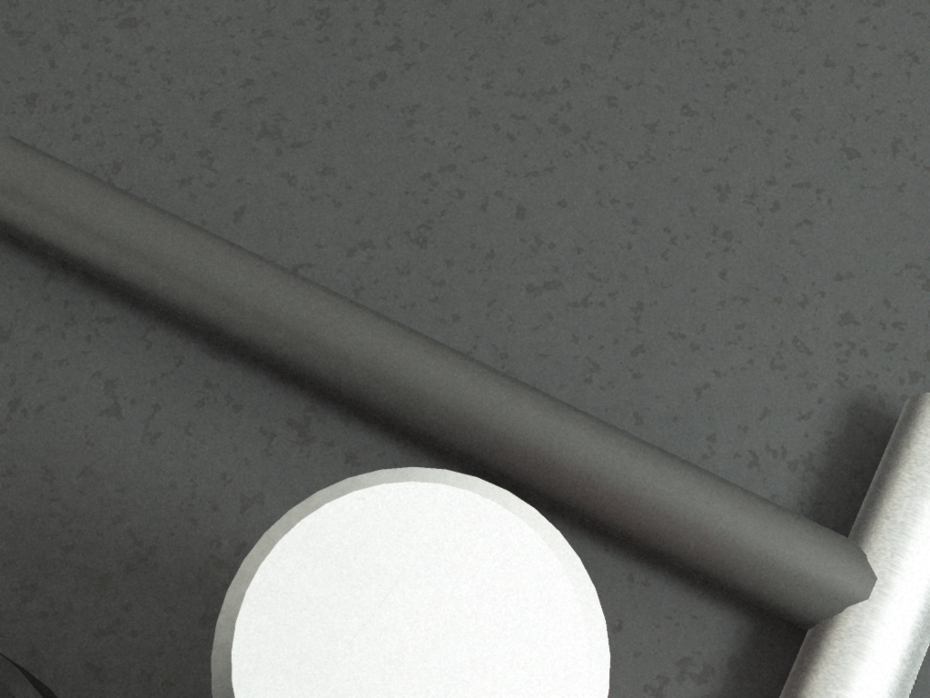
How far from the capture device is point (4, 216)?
37.7 cm

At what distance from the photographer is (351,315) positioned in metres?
0.359

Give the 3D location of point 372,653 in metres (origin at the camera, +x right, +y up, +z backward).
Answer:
(-0.015, -0.049, -0.227)

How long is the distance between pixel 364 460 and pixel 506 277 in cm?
6.6

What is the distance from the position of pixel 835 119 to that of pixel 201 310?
0.192 metres

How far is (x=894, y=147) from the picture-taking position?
1.336ft

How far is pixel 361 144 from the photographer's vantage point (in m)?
0.408

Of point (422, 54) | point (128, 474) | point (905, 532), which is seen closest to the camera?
point (905, 532)

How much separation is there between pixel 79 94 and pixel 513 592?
250 mm

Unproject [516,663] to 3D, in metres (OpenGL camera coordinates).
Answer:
(0.008, -0.051, -0.227)

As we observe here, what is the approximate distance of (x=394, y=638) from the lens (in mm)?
228

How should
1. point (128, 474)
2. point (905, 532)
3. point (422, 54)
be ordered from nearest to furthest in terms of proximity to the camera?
point (905, 532), point (128, 474), point (422, 54)

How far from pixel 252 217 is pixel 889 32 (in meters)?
0.200

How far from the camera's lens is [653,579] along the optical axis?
356mm

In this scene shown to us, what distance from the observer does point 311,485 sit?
36.7 centimetres

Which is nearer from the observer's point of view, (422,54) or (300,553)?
(300,553)

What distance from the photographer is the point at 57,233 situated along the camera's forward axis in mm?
373

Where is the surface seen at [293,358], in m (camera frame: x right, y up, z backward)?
(-0.044, -0.002, -0.360)

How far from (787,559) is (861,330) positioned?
0.082 m

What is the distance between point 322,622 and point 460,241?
0.183 meters

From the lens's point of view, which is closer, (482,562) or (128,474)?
(482,562)

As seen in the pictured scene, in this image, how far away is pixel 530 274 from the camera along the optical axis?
391 millimetres

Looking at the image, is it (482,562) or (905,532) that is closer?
(482,562)
